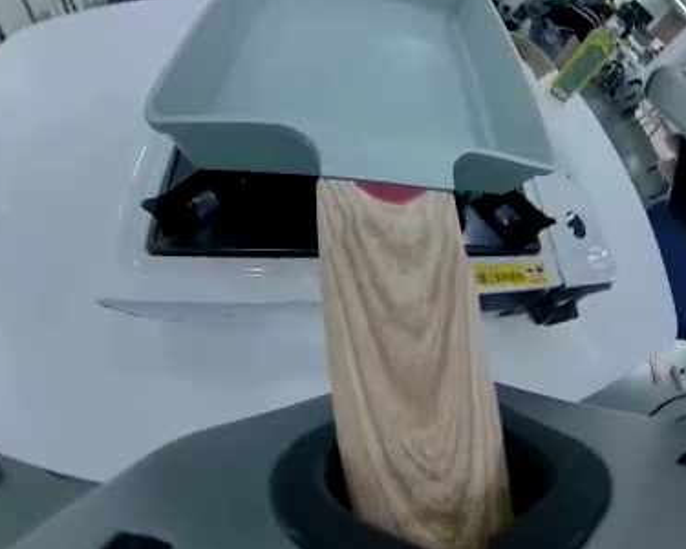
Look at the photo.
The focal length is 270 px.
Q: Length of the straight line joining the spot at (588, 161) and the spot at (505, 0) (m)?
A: 3.485 m
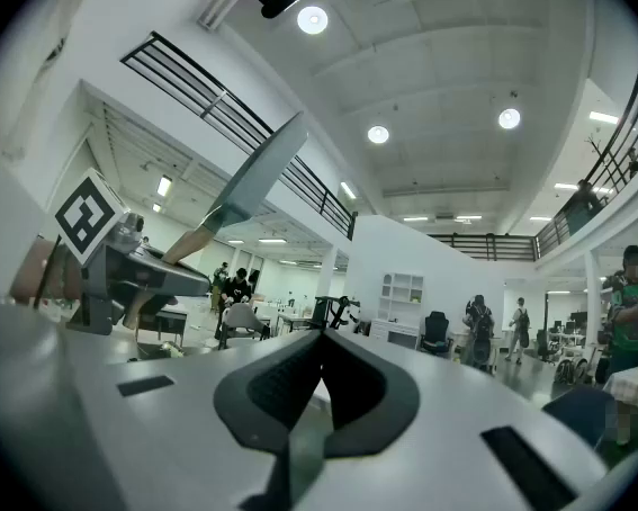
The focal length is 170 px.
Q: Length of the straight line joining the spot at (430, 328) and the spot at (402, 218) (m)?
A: 5.755 m
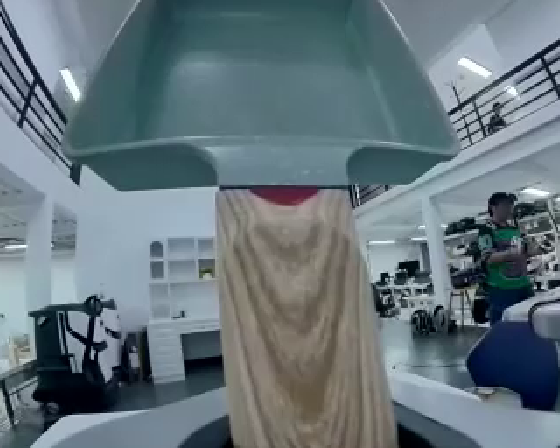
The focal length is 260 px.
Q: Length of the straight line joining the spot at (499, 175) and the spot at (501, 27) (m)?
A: 2.402 m
